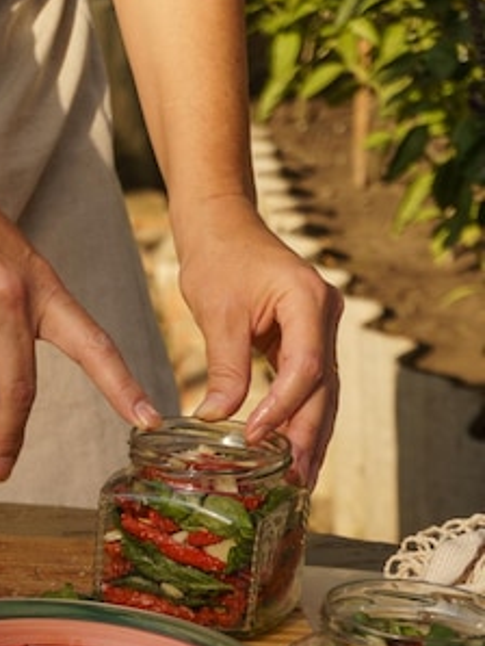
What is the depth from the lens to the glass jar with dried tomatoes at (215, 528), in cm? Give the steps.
Edge pixels: (232, 422), (233, 637)
Real span across the view ~ 10.3 cm
Span in pixels = sqrt((233 - 232)**2 + (637 - 422)**2) = 215 px
Focal length ~ 2760 px
Distance = focal length * real span / span in pixels = 2760 * 10.3 / 215 = 132.2 cm
